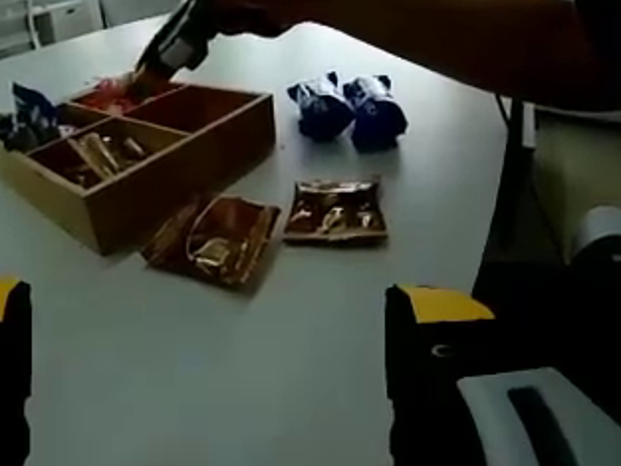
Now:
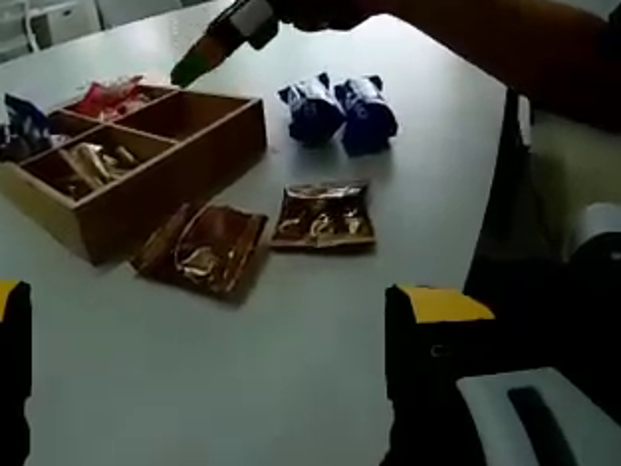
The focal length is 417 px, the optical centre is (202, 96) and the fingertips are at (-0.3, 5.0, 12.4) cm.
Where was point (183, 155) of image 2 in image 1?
[192, 148]
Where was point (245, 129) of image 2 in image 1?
[252, 125]
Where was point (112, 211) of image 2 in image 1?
[121, 201]
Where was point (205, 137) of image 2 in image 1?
[214, 131]
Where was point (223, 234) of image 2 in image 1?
[235, 226]
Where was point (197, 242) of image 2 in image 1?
[209, 233]
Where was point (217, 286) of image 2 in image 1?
[230, 277]
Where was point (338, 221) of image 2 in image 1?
[350, 214]
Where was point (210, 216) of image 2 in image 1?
[222, 207]
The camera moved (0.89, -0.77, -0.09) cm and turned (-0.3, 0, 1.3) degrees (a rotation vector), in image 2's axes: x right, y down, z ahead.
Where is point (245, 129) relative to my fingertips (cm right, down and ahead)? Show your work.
Match in image 1: (252, 125)
Lens distortion: small
Without the rotation = (252, 125) rotated by (0.3, 0, -1.3) degrees = (253, 122)
Disparity in x = 253 - 245 = 8 px, too small to triangulate
Depth by eye ≈ 36.5 cm
Right of the camera = (x - centre x) × depth / focal length = (245 - 202) × 36.5 / 417 = 3.8 cm
Down from the camera = (y - centre y) × depth / focal length = (129 - 96) × 36.5 / 417 = 2.9 cm
Offset = (right, down, depth) - fingertips = (3.8, 2.9, 36.5) - (-0.3, 5.0, 12.4) = (4.1, -2.1, 24.1) cm
Between the fingers? no
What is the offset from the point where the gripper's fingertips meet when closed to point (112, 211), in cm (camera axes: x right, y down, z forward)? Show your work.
Match in image 1: (121, 201)
Lens distortion: too large to triangulate
Depth by eye ≈ 26.4 cm
Right of the camera ≈ -6.0 cm
Down from the camera ≈ 7.6 cm
Offset = (right, down, depth) - fingertips = (-6.0, 7.6, 26.4) - (-0.3, 5.0, 12.4) = (-5.7, 2.6, 14.0) cm
Between the fingers? no
